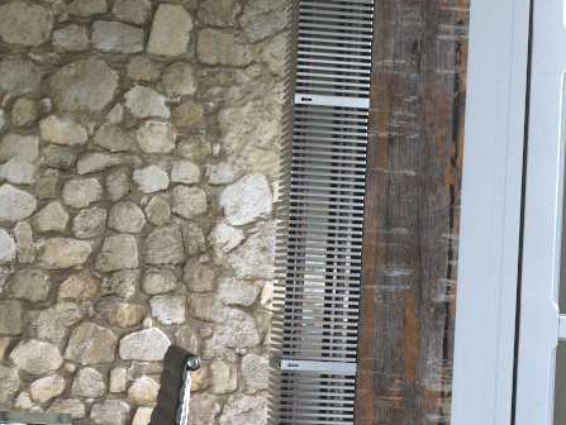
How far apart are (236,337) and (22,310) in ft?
2.92

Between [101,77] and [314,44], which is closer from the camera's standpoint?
[314,44]

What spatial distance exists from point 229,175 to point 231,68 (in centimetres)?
45

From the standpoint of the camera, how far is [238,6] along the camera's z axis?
4.72 m

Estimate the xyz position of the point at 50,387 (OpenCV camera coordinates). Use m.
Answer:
(-0.95, 0.72, 4.49)

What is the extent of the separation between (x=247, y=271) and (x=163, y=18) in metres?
1.11

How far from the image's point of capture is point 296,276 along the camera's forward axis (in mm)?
1685

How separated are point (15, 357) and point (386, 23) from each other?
10.2 ft

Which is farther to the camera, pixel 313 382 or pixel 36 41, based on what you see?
pixel 36 41

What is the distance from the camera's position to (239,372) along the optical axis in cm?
464

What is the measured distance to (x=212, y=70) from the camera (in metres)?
4.70

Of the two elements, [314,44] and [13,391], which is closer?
[314,44]

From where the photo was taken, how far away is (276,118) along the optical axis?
186 inches

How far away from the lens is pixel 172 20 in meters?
4.66

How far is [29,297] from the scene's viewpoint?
14.8ft

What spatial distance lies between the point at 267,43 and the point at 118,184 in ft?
2.83

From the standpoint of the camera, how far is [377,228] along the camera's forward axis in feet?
5.61

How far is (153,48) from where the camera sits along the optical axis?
465 cm

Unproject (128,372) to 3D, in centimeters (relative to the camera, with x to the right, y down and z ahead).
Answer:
(-63, 66, 455)

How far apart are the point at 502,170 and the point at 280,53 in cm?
307

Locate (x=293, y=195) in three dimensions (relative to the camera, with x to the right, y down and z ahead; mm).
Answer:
(14, -25, 1681)
